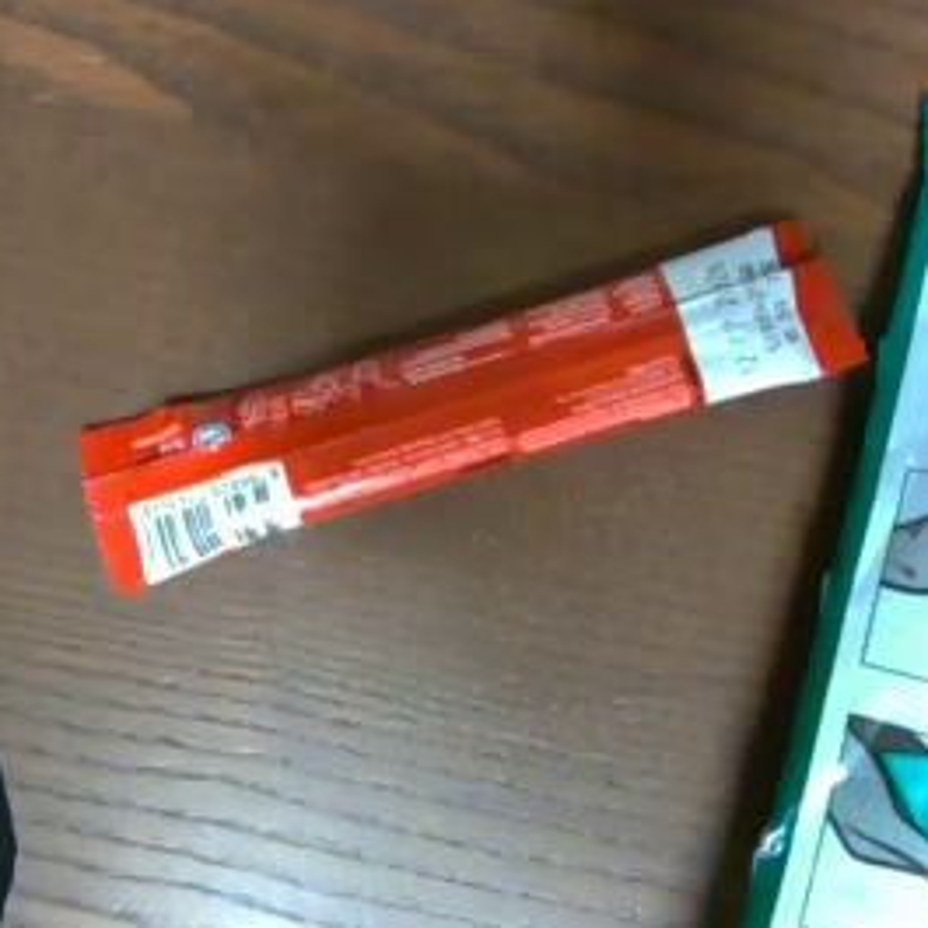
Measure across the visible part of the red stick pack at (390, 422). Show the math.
True size ≈ 15.7 cm
Opposite edges: (95, 515), (834, 284)
Size in the image = √((834 - 95)² + (515 - 284)²) = 774 px
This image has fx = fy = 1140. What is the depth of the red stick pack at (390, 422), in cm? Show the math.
Distance from the camera = focal length × true size / size in the image = 1140 × 15.7 / 774 = 23.1 cm
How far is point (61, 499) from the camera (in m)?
0.23
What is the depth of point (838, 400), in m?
0.24
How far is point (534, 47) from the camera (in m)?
0.24
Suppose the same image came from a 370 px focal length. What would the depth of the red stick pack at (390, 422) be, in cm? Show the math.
Distance from the camera = focal length × true size / size in the image = 370 × 15.7 / 774 = 7.5 cm
